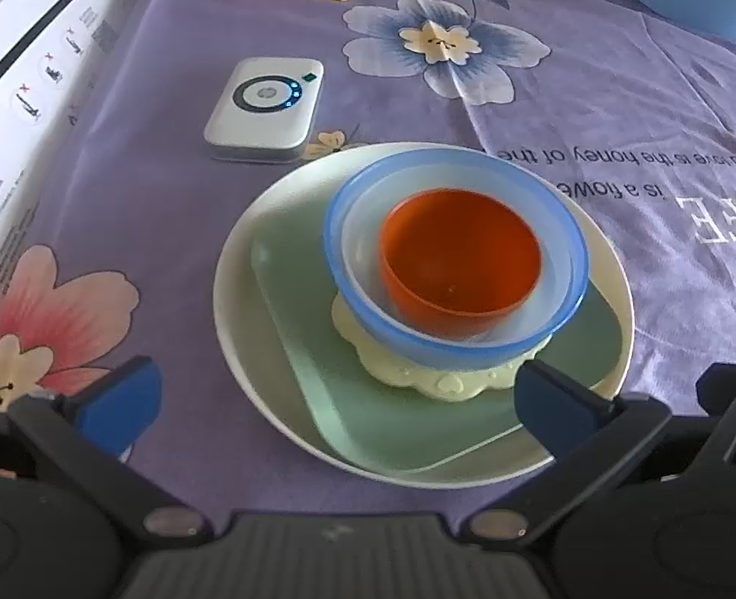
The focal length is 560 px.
Of pixel (475, 483) and pixel (304, 92), the camera is closer to pixel (475, 483).
From the look of it, pixel (486, 480) is 18 cm from the camera.
From the camera's viewpoint, the closer of pixel (676, 261) and pixel (428, 287) is pixel (428, 287).
